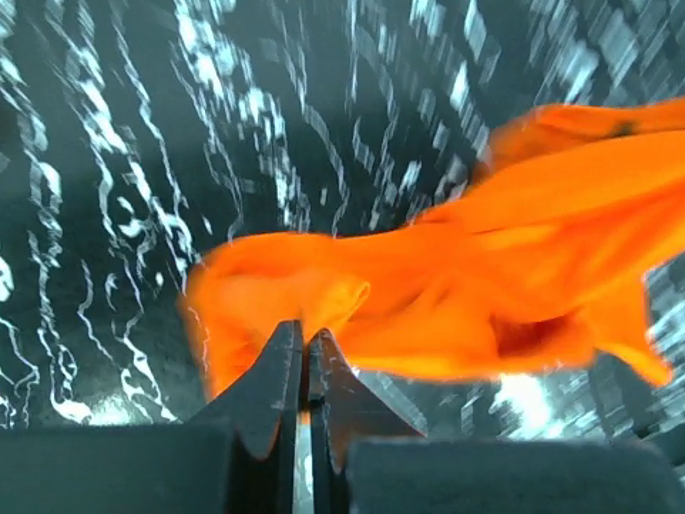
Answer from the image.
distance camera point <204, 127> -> Point <204, 127> sits about 47.7 centimetres away.
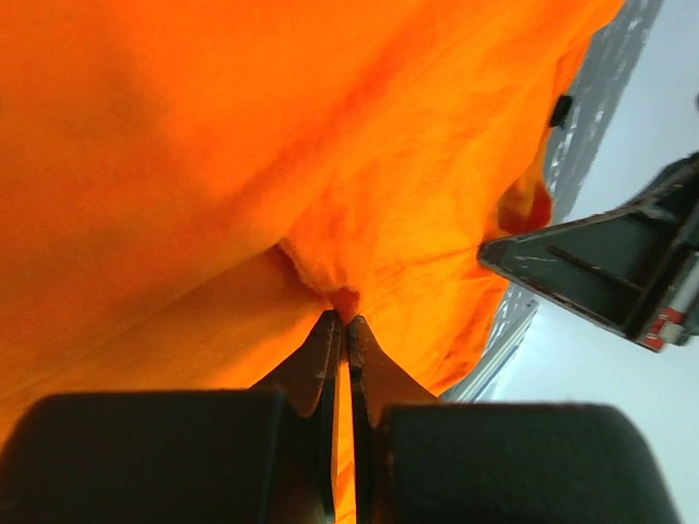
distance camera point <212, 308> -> Point <212, 308> sits about 11.5 centimetres away.
